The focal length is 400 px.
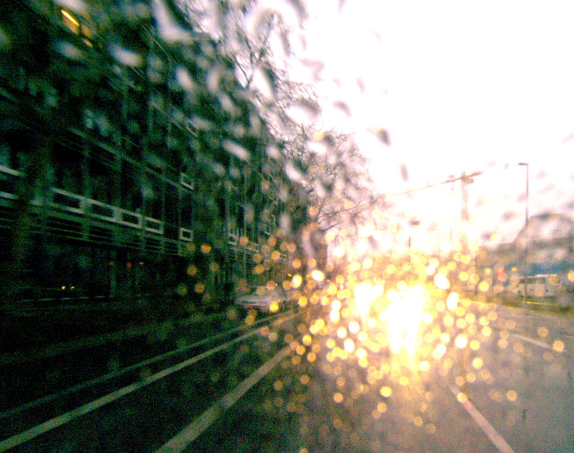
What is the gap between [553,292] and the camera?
52935 mm

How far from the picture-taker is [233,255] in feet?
112

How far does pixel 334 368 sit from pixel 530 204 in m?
20.4

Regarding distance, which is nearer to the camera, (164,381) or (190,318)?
(164,381)

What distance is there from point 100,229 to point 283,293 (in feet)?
31.2

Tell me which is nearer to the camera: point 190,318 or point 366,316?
point 190,318

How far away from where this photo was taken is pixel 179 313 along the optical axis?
1765 centimetres

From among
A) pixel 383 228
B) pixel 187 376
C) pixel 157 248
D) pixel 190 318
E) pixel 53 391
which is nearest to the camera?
pixel 53 391

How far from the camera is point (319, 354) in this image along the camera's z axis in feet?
30.3

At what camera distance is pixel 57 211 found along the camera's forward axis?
21.5m

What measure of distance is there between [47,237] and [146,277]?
10.2 metres

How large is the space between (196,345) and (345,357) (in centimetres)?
465

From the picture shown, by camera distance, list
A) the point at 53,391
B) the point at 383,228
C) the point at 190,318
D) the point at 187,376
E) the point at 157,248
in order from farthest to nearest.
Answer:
the point at 383,228, the point at 157,248, the point at 190,318, the point at 187,376, the point at 53,391

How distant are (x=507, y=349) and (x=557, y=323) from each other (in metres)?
7.79

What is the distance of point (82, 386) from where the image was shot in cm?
727

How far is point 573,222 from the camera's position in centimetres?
1781

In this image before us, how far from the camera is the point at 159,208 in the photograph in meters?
34.3

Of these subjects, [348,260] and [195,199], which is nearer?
[195,199]

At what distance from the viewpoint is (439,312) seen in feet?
71.3

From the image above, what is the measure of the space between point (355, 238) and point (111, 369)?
1281 inches

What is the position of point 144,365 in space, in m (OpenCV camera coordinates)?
(-2.90, 2.96, 8.90)

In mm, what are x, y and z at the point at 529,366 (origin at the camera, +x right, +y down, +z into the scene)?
(5013, 2857, 7231)

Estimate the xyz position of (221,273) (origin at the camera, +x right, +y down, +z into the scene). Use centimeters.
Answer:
(-516, 415, 3541)
